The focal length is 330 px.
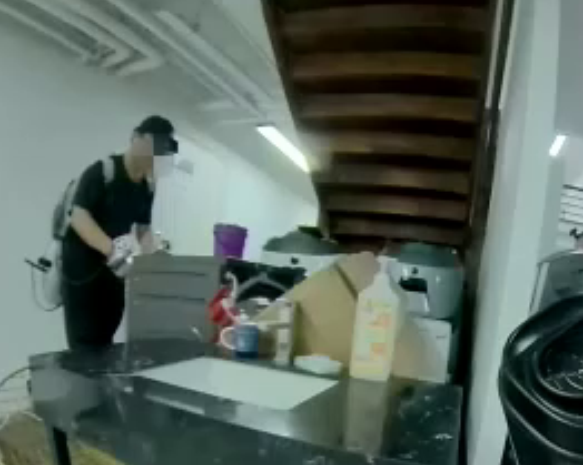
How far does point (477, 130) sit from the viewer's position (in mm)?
2094

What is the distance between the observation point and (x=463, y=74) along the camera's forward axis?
6.161 feet

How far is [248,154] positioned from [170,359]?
3.81 meters

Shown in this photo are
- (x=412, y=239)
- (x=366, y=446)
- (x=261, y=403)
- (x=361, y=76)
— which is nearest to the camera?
(x=366, y=446)

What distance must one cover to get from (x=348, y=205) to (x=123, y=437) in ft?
8.76

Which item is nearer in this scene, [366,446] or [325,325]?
[366,446]

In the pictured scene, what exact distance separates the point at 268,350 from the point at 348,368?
0.25 metres

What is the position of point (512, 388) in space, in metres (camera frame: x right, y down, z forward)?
(0.073, 0.050, 0.088)

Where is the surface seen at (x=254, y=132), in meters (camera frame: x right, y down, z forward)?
(-0.435, -1.131, 4.221)

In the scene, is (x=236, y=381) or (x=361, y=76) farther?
(x=361, y=76)

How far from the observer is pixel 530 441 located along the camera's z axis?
0.08 metres

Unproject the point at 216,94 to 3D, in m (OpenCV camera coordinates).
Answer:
(-0.723, -1.281, 3.453)

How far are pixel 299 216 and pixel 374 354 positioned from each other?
14.256 feet

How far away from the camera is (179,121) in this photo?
3.58 m

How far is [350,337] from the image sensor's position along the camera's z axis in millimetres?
889

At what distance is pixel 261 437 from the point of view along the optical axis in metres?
0.43

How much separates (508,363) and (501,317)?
101.9 centimetres

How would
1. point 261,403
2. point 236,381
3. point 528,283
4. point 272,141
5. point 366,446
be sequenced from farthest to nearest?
point 272,141
point 528,283
point 236,381
point 261,403
point 366,446

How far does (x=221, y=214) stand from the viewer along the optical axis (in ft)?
13.50

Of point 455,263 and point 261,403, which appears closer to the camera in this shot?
point 261,403

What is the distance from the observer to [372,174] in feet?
9.05

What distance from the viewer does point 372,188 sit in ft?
9.45

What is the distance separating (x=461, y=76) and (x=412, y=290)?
1316mm
